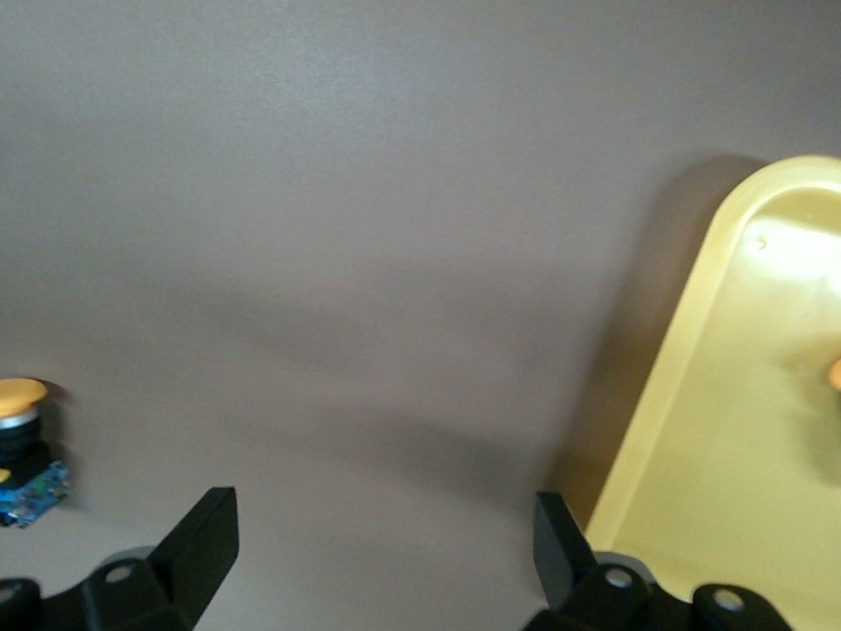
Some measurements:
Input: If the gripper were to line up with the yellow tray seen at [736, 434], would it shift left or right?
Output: right
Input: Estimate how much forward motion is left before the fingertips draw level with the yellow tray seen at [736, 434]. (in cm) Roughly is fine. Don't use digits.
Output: ten centimetres
